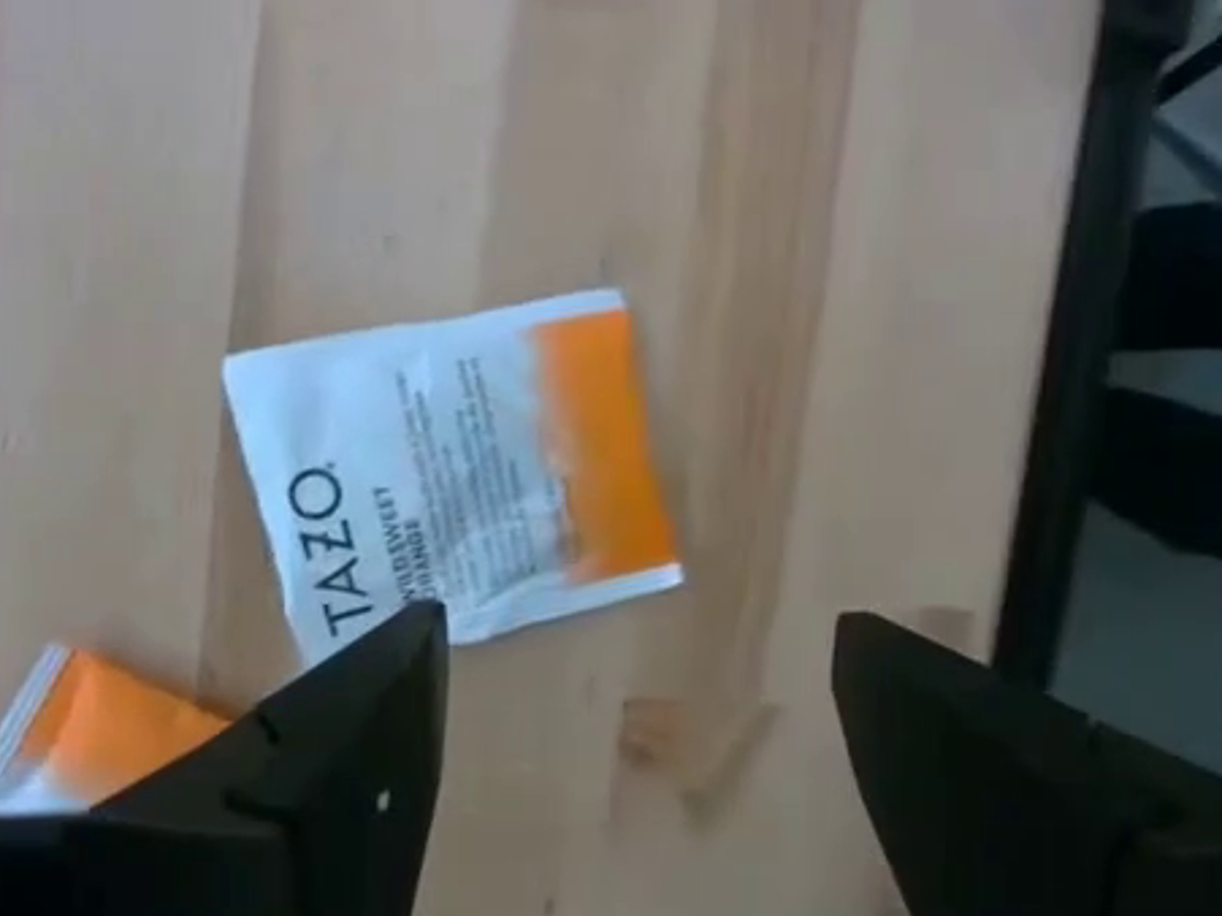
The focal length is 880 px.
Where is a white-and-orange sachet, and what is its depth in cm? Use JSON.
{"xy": [453, 467], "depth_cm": 18.7}
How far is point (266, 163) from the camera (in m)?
0.170
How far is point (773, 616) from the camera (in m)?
0.214
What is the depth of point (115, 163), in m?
0.163
